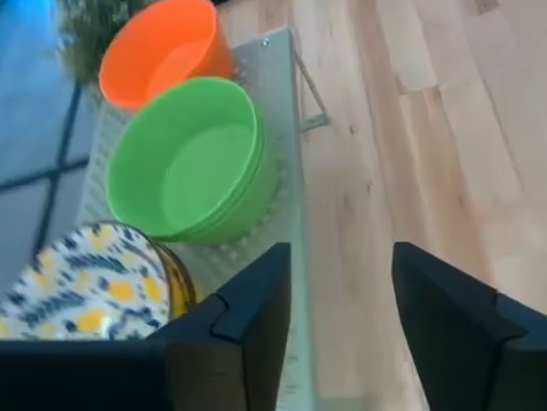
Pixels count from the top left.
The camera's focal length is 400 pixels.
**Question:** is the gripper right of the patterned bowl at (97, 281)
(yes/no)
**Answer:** Yes.

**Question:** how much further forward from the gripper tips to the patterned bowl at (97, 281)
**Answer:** 10.8cm.

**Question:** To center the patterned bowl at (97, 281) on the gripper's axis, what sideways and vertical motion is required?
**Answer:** 13.7cm to the left, 7.5cm down.

